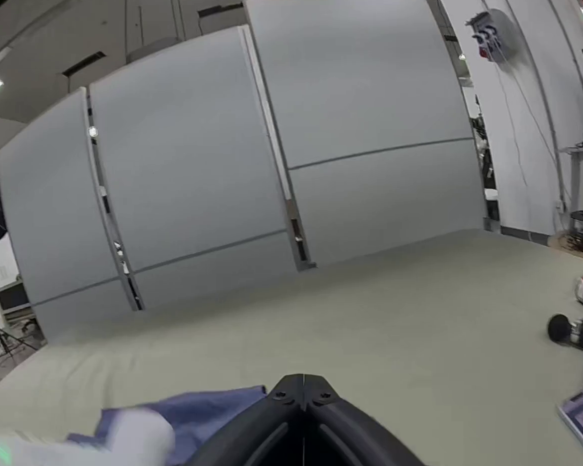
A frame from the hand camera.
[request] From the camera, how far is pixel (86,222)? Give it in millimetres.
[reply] 1435 mm
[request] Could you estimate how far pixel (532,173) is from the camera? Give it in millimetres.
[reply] 1599 mm
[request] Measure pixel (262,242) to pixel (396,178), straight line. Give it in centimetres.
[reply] 81.3 cm
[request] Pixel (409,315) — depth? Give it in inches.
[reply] 22.2 in
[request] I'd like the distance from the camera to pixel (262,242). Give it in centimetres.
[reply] 151.2 cm
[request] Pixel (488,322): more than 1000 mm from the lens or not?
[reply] no
